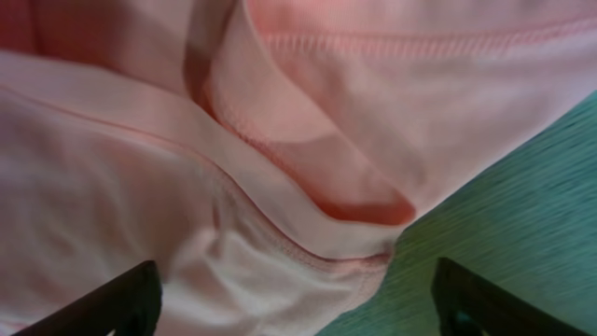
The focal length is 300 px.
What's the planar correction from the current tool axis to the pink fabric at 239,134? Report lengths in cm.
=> Shift 2 centimetres to the left and 4 centimetres up.
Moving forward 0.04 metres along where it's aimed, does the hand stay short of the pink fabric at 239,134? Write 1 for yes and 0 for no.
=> 0
